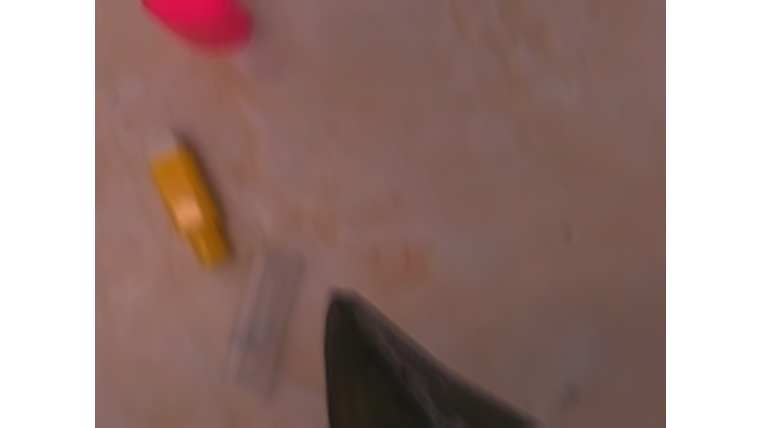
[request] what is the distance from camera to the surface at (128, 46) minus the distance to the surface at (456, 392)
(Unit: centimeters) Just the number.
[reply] 17.6
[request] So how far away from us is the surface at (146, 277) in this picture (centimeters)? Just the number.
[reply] 28.0
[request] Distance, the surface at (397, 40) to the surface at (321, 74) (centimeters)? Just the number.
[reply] 2.4
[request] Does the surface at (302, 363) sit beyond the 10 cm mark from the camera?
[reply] yes
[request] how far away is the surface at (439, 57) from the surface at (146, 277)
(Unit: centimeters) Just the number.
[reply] 10.8
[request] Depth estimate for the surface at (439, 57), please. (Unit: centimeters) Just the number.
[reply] 27.6
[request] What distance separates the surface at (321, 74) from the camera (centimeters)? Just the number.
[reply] 27.9
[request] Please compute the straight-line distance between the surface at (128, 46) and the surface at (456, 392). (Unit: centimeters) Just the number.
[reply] 20.9
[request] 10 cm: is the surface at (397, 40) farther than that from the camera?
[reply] yes
